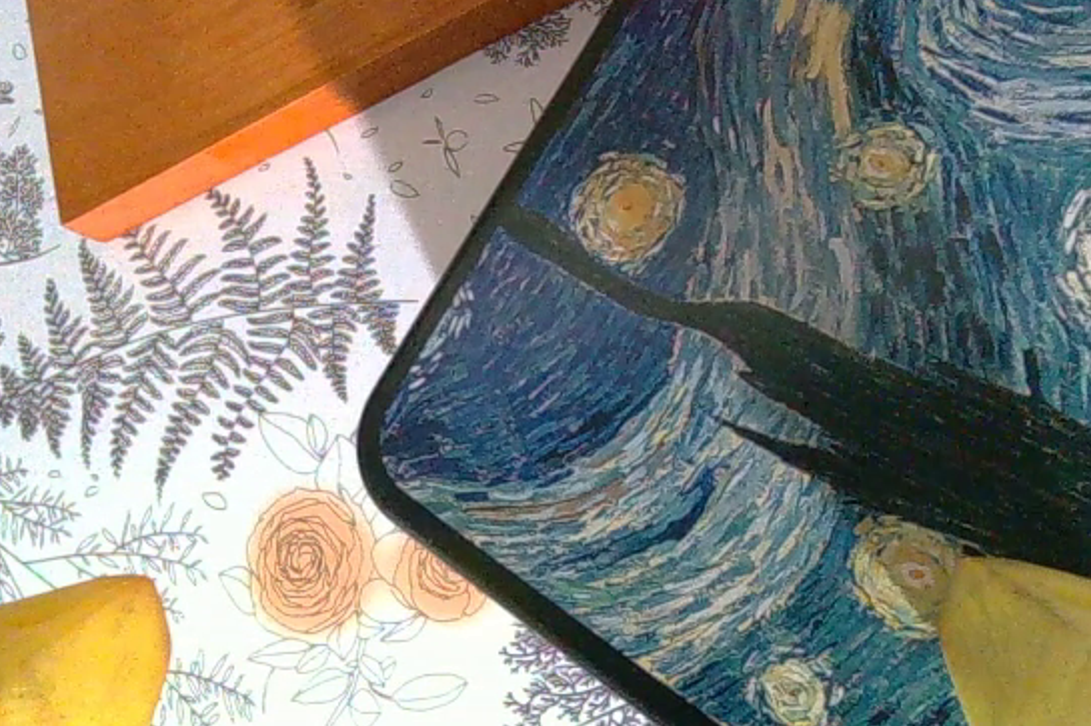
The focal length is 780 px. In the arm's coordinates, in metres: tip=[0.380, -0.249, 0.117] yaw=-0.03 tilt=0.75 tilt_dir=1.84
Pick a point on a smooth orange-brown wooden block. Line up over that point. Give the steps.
Smooth orange-brown wooden block: pixel (191, 63)
Where the gripper would land: (658, 566)
Gap right in the image ≈ -0.137 m
Gap up in the image ≈ 0.151 m
Image right, in the arm's axes = (cos(yaw), sin(yaw)) = (cos(-0.03), sin(-0.03)) = (1.000, -0.030)
Image up, in the arm's axes = (-sin(yaw), cos(yaw)) = (0.030, 1.000)
Move = gap right · image right + gap up · image up = -0.137 · (1.000, -0.030) + 0.151 · (0.030, 1.000) = (-0.132, 0.155) m
Target = tip + move = (0.380, -0.249) + (-0.132, 0.155) = (0.248, -0.094) m
Distance to move = √((-0.132)² + 0.155²) = 0.204 m
Lined up already (within 0.02 m)? 0.204 ≥ 0.02, so no
